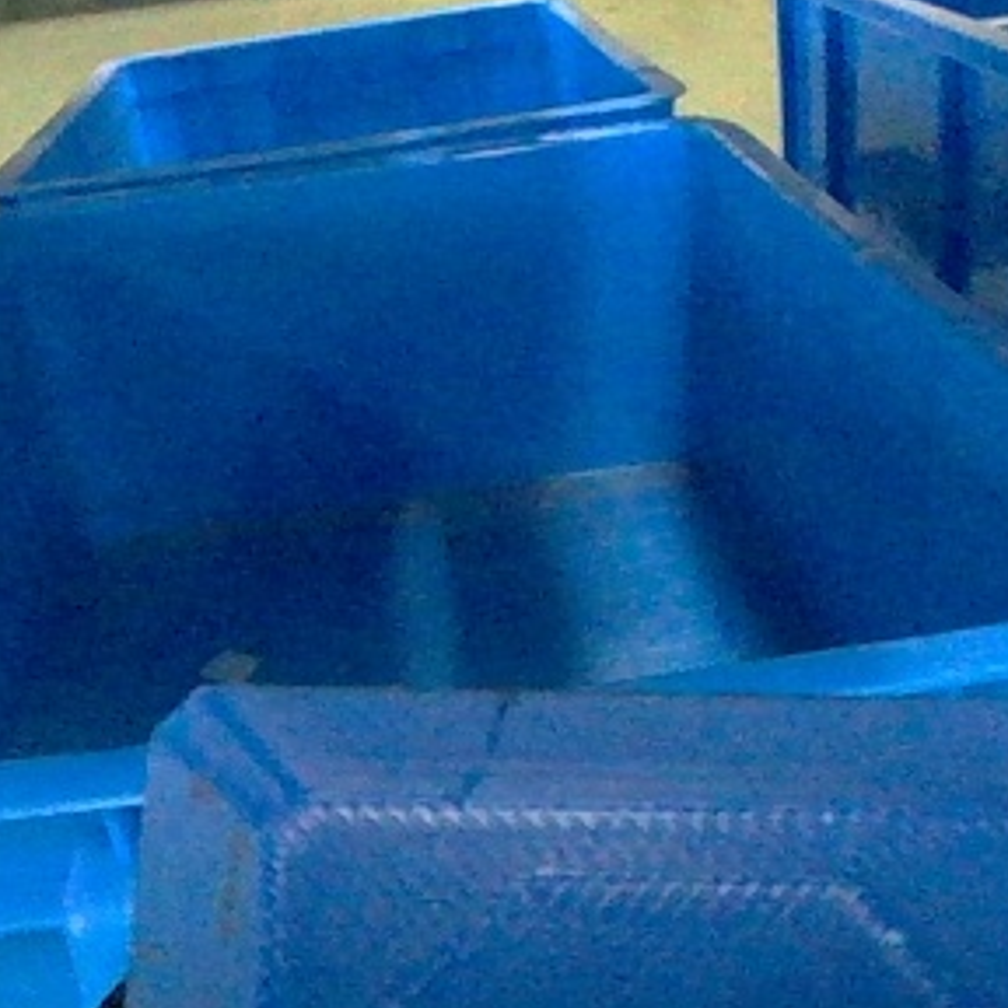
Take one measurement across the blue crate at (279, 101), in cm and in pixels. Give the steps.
True span ≈ 32.4 cm
Edges: (32, 138), (628, 51)
Span in the image = √((628 − 32)² + (138 − 51)²) = 602 px
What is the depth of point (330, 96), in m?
1.00
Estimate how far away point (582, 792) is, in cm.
6.1
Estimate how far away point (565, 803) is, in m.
0.06
